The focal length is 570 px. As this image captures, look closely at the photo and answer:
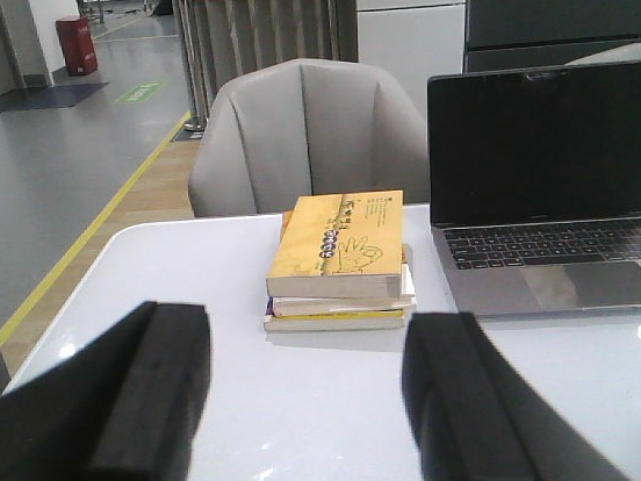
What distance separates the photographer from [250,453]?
494mm

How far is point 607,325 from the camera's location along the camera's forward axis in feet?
1.977

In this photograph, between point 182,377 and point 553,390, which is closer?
point 182,377

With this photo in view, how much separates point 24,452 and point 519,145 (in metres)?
0.774

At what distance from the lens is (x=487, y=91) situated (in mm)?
740

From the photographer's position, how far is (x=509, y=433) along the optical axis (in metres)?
0.079

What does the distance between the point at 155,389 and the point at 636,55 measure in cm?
117.2

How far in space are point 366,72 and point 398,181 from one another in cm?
22.7

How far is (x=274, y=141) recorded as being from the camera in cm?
112.2

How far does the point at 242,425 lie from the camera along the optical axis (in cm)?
52.2

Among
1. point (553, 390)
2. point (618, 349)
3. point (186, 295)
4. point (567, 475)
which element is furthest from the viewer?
point (186, 295)

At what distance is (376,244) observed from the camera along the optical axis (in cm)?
65.1

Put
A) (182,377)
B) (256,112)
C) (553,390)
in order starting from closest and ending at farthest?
(182,377), (553,390), (256,112)

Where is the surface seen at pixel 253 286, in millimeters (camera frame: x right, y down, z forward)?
(-84, 58, 721)

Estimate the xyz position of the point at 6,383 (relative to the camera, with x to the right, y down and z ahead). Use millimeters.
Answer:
(-410, 186, 752)

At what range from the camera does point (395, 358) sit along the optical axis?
1.918ft

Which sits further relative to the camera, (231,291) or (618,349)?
(231,291)

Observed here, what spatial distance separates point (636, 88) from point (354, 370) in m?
0.519

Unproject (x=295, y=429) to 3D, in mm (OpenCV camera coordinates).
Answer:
(-22, 166, 513)

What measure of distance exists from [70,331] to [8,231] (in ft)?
7.506

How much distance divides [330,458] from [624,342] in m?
0.319

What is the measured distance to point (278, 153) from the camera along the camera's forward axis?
112.9 cm

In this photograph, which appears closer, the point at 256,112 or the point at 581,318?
the point at 581,318
